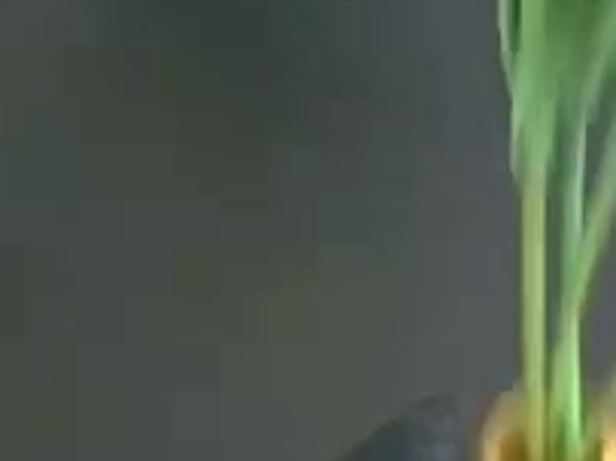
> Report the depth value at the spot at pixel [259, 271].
~43.6 centimetres.
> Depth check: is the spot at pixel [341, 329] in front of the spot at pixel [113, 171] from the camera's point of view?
Yes.
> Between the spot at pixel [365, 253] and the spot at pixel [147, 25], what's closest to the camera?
The spot at pixel [365, 253].
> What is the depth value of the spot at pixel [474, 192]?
~41.9 centimetres.
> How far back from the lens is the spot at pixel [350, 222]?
~43.3 centimetres.
